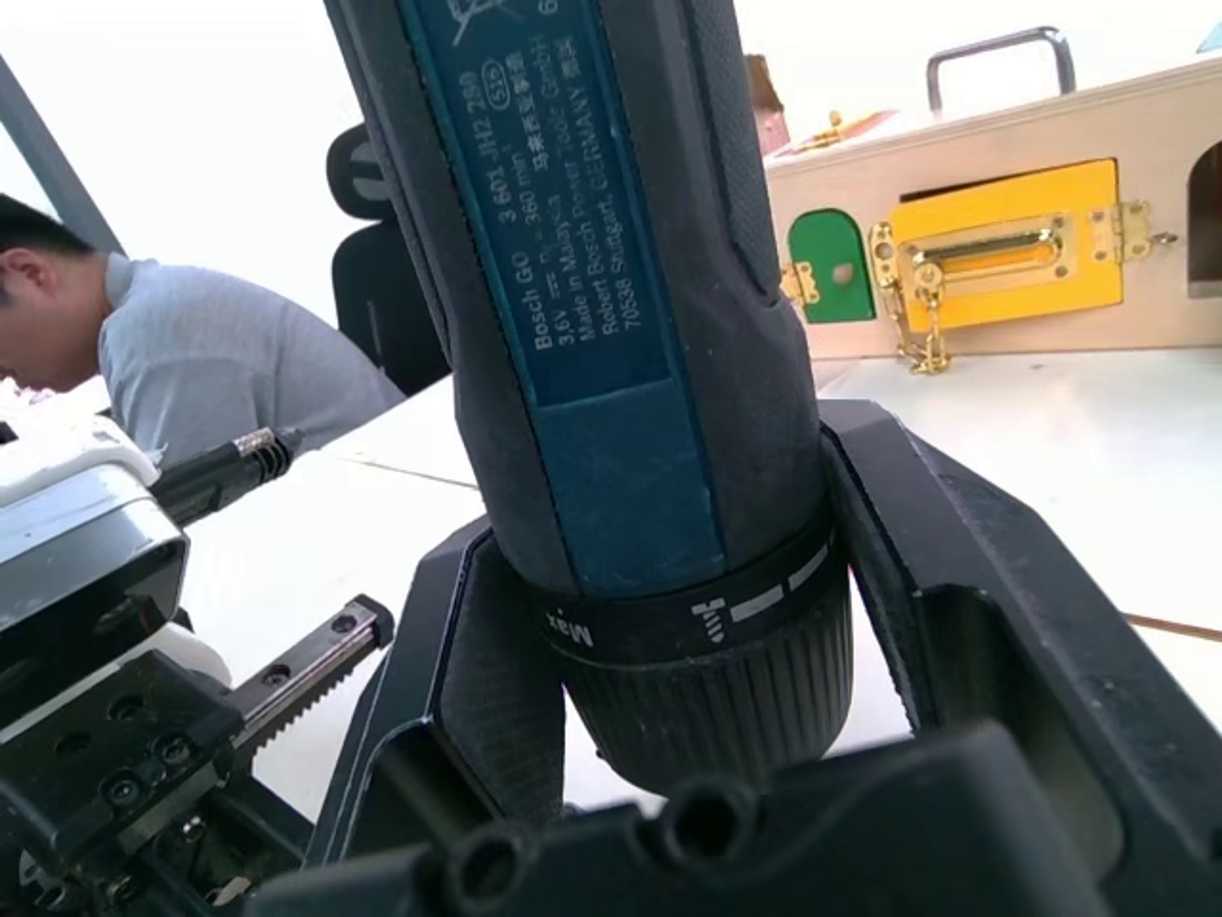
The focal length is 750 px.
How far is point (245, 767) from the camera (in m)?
0.135
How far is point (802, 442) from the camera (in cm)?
7.0
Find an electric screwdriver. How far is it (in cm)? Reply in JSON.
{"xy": [566, 148], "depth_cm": 5.8}
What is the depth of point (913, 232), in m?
0.371
